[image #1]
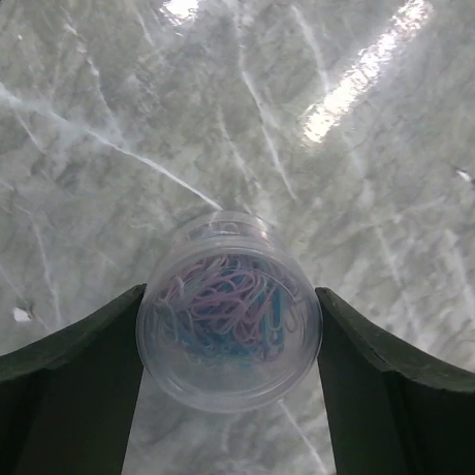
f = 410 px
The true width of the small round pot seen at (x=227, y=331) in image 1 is 57 mm.
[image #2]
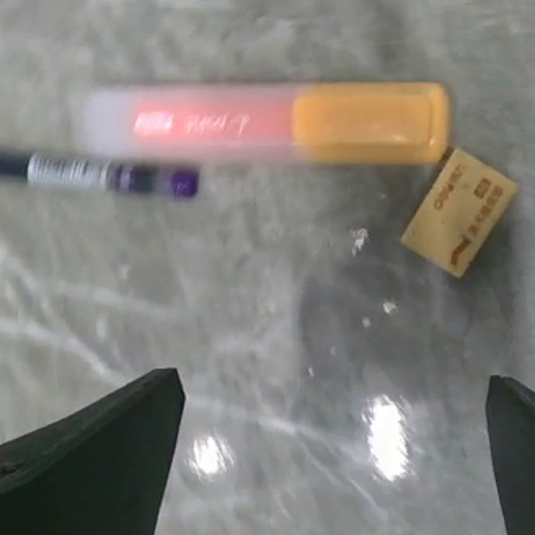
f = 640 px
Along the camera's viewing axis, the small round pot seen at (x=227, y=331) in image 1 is 127 mm out.
